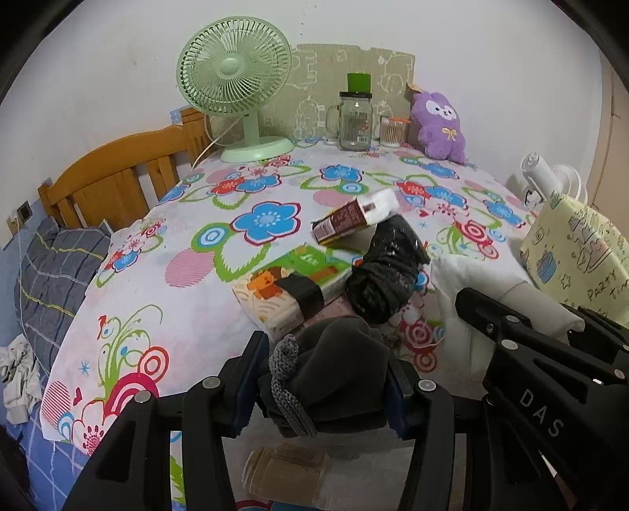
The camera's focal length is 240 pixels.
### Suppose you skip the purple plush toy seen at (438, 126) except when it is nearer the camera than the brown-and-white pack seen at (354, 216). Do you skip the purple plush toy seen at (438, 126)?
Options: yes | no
yes

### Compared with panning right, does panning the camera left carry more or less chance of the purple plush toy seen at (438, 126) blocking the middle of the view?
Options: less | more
less

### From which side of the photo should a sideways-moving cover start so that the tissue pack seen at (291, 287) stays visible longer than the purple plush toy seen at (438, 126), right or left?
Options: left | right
right

